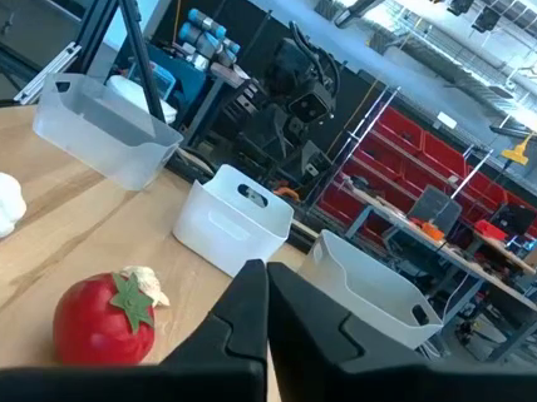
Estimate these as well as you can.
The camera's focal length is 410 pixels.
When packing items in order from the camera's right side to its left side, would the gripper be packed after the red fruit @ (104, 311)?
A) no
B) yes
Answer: A)
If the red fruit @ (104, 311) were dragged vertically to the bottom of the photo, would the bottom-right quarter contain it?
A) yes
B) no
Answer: B)
